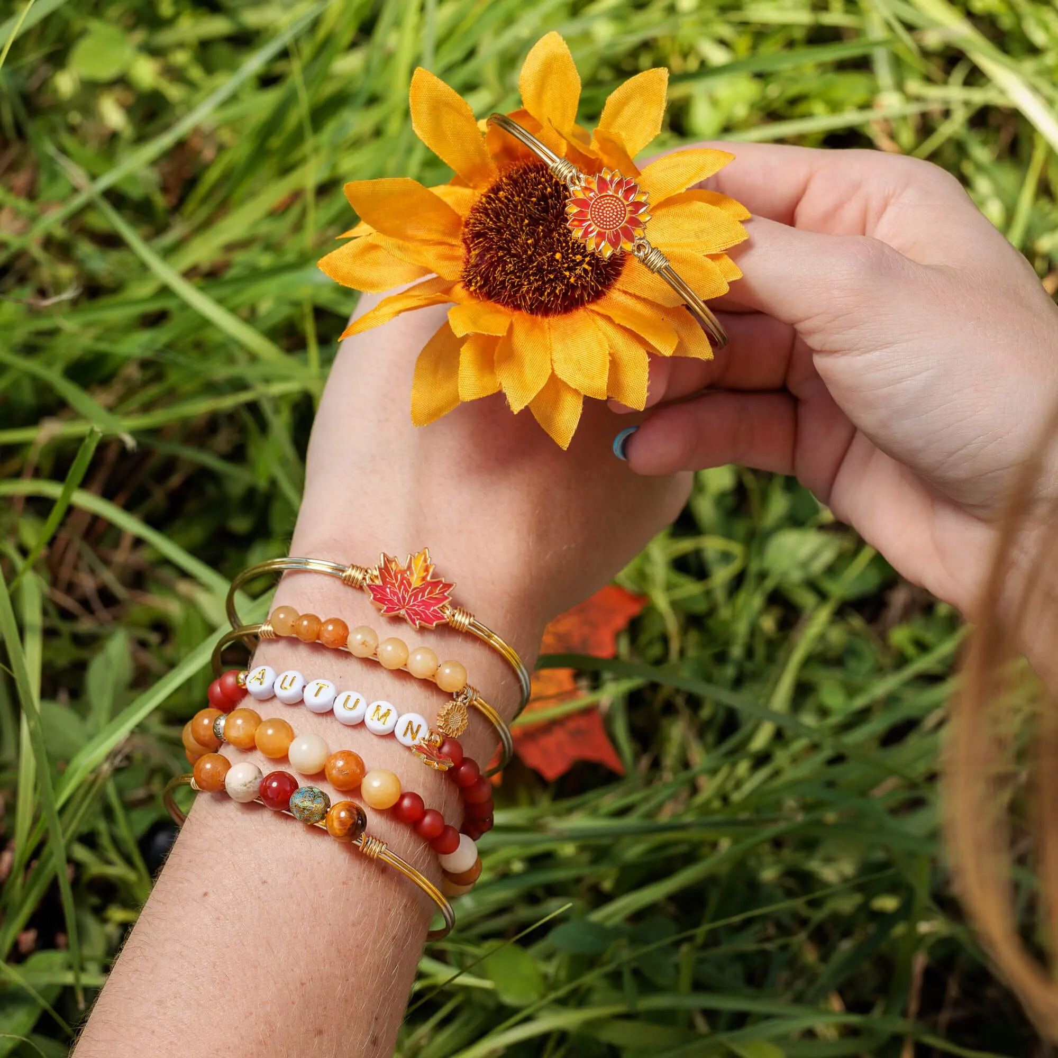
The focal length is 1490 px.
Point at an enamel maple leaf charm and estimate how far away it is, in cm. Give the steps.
Location: (410, 590)
Edge pixels: (377, 568), (447, 617)
Apparent size = √((447 − 377)² + (617 − 568)²) = 85 px
Physical size ≈ 1.8 cm
Depth = focal length × physical size / apparent size = 1490 × 1.8 / 85 = 31.6 cm
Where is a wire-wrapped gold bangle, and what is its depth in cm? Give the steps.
Location: (458, 697)
Edge pixels: (225, 631), (513, 739)
Apparent size = √((513 − 225)² + (739 − 631)²) = 308 px
Physical size ≈ 6.4 cm
Depth = focal length × physical size / apparent size = 1490 × 6.4 / 308 = 31.0 cm
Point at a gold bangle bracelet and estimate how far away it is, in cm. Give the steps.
Location: (366, 585)
Edge pixels: (243, 570), (527, 669)
Apparent size = √((527 − 243)² + (669 − 570)²) = 301 px
Physical size ≈ 6.3 cm
Depth = focal length × physical size / apparent size = 1490 × 6.3 / 301 = 31.2 cm
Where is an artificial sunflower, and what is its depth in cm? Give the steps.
Location: (541, 248)
Edge pixels: (332, 277), (729, 198)
Apparent size = √((729 − 332)² + (277 − 198)²) = 405 px
Physical size ≈ 8.1 cm
Depth = focal length × physical size / apparent size = 1490 × 8.1 / 405 = 29.8 cm
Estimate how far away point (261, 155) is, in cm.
45.3
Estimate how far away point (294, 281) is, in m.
0.407
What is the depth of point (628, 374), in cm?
29.5
